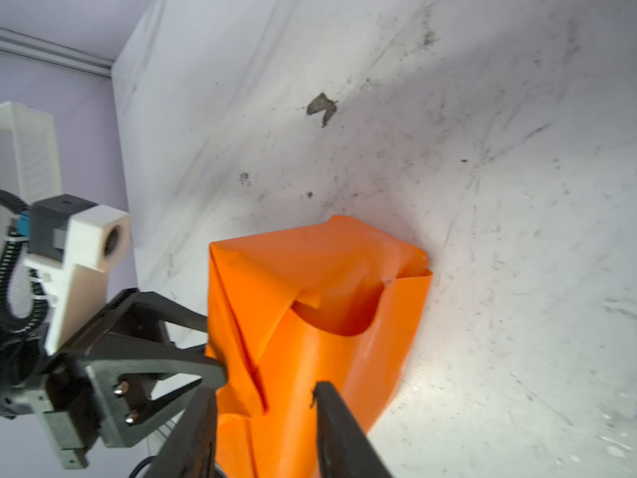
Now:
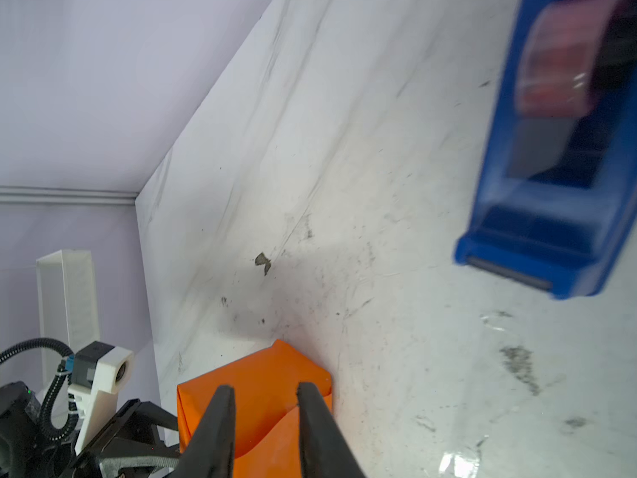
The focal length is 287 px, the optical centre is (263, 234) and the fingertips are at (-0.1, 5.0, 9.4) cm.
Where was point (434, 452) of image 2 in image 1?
[632, 348]
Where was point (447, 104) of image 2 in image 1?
out of view
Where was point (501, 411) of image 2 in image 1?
out of view
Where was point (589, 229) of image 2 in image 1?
out of view
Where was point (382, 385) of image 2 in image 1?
[536, 259]
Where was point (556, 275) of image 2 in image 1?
out of view
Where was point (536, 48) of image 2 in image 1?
out of view
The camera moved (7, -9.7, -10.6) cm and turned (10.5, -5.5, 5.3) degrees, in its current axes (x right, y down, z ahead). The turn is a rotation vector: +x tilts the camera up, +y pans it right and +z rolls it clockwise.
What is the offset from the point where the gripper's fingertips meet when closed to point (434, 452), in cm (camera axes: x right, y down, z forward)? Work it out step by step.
Same point in image 1: (632, 348)
Lens distortion: small
Corrected for the turn = (632, 348) rotated by (-10.5, 5.5, -5.3) degrees = (773, 392)
Shift in x = 773 - 434 = 339 px
Pixels from centre = 773 - 263 = 510 px
Depth = (focal length · move right - pixels from centre · move ahead) / shift = (287 · 7 - 510 · (-10.6)) / 339 = (2009 - (-5406)) / 339 = 7415 / 339 = 21.9 cm
Right of the camera ≈ 13.1 cm
Down from the camera ≈ 15.6 cm
Offset = (right, down, depth) - fingertips = (13.1, 15.6, 21.9) - (-0.1, 5.0, 9.4) = (13.2, 10.6, 12.5) cm
Between the fingers? no
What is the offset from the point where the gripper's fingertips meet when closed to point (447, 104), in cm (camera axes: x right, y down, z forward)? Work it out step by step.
Same point in image 1: out of view, so can't triangulate
Depth ≈ 20.3 cm
Right of the camera ≈ 13.0 cm
Down from the camera ≈ -8.6 cm
Offset = (right, down, depth) - fingertips = (13.0, -8.6, 20.3) - (-0.1, 5.0, 9.4) = (13.1, -13.6, 10.9) cm
Between the fingers? no
